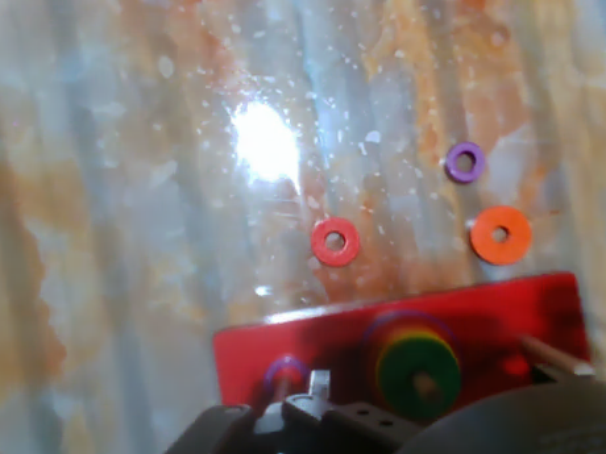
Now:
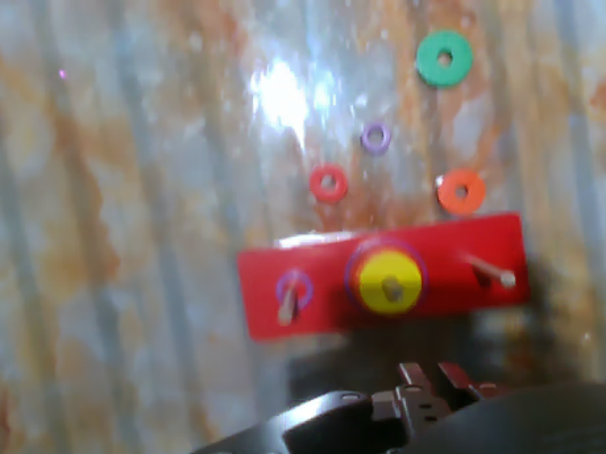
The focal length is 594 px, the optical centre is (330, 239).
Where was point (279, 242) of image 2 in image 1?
[272, 318]
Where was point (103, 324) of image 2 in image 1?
[41, 433]
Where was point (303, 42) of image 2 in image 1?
[300, 65]
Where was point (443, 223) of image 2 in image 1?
[481, 286]
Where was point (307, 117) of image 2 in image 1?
[306, 159]
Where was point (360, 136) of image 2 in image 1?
[373, 180]
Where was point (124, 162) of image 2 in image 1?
[72, 220]
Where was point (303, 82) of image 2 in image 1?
[301, 114]
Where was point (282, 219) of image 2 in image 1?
[276, 288]
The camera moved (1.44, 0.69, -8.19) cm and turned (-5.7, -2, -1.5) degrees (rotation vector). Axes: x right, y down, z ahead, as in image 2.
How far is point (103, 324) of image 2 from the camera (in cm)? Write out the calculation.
In image 1: (41, 433)
Lens distortion: small
With the camera's turn undone = (41, 433) rotated by (5.7, 2, 1.5) degrees = (69, 360)
Shift in y = 360 - 324 = 36 px
Pixels from centre = 360 - 239 = 121 px
Depth = (focal length × move down - pixels from centre × move ahead) / shift = (594 × 0.69 - 121 × (-8.19)) / 36 = (409.86 - (-990.99)) / 36 = 1400.85 / 36 = 38.9 cm
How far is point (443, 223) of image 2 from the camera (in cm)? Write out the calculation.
In image 1: (481, 286)
Lens distortion: small
With the camera's turn undone = (481, 286) rotated by (5.7, 2, 1.5) degrees = (502, 231)
Shift in x = 502 - 443 = 59 px
Pixels from centre = 502 - 330 = 172 px
Depth = (focal length × move right - pixels from centre × move ahead) / shift = (594 × 1.44 - 172 × (-8.19)) / 59 = (855.36 - (-1408.68)) / 59 = 2264.04 / 59 = 38.4 cm
